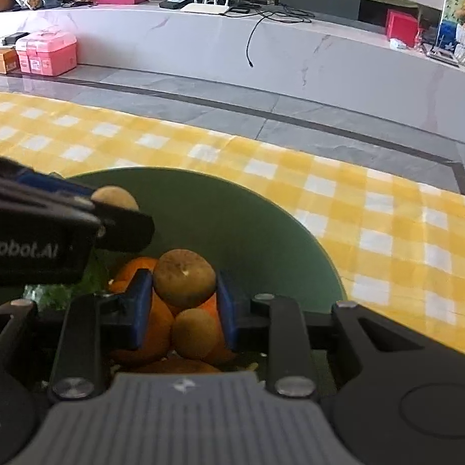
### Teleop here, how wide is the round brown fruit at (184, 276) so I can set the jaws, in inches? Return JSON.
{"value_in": 0.9}

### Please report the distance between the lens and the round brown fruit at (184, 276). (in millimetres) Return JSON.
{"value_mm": 135}

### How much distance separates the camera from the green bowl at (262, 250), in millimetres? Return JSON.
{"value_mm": 210}

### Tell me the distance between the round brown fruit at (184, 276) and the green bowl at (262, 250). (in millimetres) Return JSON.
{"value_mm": 87}

